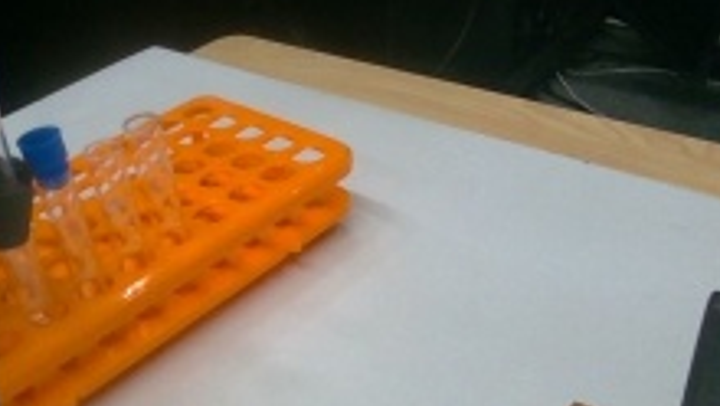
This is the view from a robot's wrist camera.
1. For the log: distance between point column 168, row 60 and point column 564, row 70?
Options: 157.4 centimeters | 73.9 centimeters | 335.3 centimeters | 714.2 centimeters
157.4 centimeters
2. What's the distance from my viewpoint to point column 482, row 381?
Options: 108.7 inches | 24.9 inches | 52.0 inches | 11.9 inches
11.9 inches
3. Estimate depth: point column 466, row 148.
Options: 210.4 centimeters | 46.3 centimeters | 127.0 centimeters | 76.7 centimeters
46.3 centimeters
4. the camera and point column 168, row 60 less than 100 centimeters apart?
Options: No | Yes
Yes
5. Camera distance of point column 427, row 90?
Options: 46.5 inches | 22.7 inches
22.7 inches
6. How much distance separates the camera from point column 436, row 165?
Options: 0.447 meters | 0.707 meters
0.447 meters
